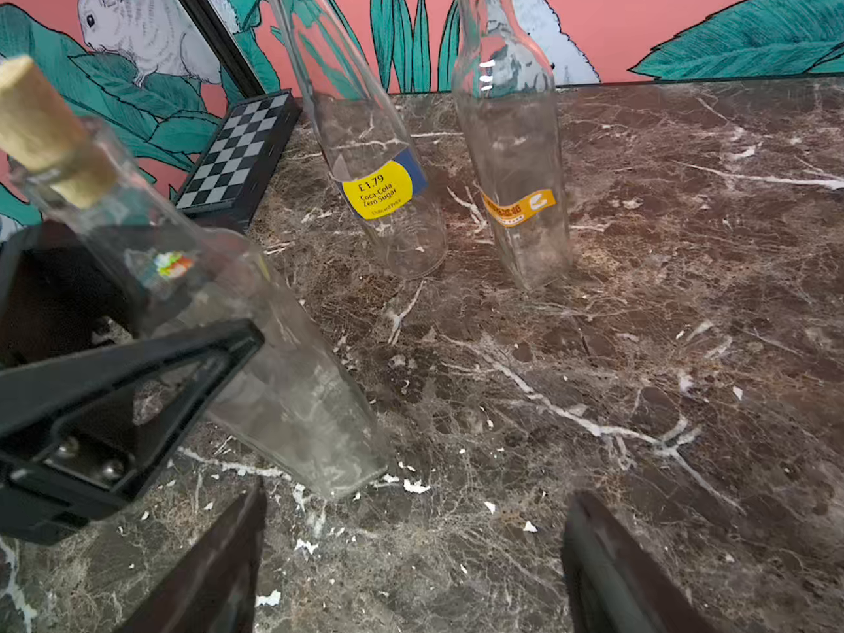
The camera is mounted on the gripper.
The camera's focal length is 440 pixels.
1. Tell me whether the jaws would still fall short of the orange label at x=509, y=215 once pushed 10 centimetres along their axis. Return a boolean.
true
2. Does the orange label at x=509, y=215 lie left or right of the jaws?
right
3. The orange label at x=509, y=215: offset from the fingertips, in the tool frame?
7.1 centimetres to the right, 2.9 centimetres down, 24.1 centimetres forward
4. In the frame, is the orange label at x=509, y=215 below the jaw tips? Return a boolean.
false
